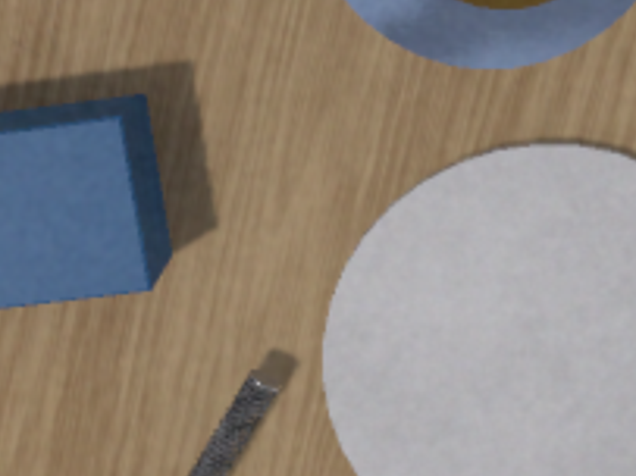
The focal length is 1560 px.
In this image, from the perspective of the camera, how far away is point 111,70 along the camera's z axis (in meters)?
0.341

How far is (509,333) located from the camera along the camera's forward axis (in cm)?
34.6

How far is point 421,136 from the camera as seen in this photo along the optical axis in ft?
1.116

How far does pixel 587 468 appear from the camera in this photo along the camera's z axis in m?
0.352

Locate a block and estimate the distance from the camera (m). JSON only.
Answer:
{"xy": [36, 205], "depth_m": 0.319}

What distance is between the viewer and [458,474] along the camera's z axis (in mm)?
355

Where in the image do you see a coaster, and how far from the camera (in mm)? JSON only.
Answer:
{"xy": [546, 358], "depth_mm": 347}
